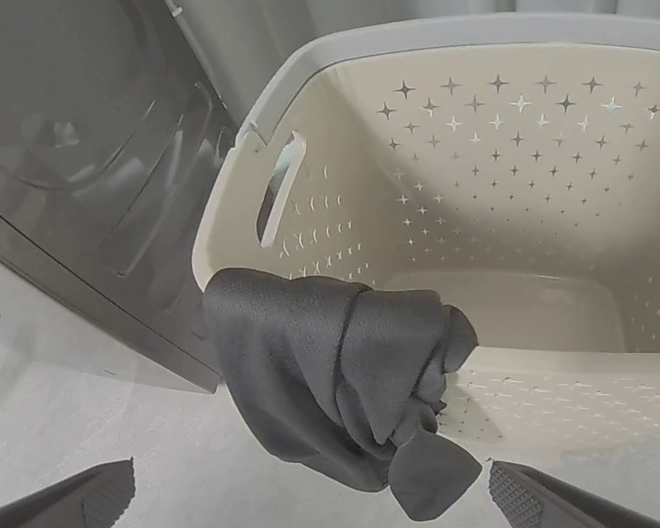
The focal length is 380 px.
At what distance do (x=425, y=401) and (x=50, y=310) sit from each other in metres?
0.353

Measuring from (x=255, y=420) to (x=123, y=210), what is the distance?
0.283 metres

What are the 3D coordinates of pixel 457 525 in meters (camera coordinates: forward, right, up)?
(0.375, 0.151, -0.300)

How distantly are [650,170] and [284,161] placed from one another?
35.6cm

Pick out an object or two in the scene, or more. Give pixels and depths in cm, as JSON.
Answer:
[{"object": "laundry basket", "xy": [538, 28], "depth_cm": 26.3}]

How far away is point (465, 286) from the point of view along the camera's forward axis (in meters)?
0.537

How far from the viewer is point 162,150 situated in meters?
0.433

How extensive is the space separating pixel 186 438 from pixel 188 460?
1.36 inches

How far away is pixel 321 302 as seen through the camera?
0.530ft

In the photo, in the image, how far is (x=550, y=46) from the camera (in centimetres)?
26.7

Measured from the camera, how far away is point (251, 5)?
574 mm

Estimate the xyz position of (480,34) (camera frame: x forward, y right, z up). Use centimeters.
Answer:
(28.0, 12.8, 19.2)

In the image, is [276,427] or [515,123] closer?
[276,427]

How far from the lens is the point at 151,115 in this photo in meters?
0.415

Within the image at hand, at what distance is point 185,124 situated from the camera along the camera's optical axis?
477 millimetres

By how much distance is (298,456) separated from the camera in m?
0.237

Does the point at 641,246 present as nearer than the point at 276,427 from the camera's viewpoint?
No

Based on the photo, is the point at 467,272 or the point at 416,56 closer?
the point at 416,56
